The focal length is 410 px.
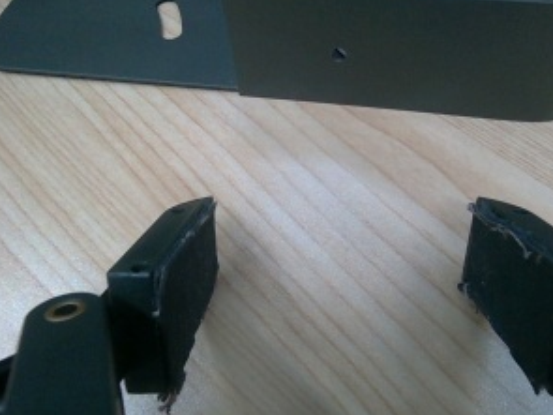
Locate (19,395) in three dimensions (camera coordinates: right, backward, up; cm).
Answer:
(-2.8, -4.6, -2.1)

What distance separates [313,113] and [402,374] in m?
0.082

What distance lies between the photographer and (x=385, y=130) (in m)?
0.128

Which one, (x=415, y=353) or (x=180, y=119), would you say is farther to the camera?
(x=180, y=119)

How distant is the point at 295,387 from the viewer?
0.306 ft

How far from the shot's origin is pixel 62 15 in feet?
0.538

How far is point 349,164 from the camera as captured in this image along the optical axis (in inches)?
4.83

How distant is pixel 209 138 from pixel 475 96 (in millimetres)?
84

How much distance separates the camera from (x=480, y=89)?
11.9cm

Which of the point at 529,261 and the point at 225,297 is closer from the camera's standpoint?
the point at 529,261

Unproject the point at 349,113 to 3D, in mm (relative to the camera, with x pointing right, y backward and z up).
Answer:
(24, -133, 31)

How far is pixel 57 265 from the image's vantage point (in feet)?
0.371

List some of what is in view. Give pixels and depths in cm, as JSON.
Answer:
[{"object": "rack", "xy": [430, 59], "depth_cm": 11.3}]

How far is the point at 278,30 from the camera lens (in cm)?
11.4

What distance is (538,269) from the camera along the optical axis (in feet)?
0.203

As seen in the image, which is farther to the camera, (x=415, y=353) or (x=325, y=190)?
(x=325, y=190)

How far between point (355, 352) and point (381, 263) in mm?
24
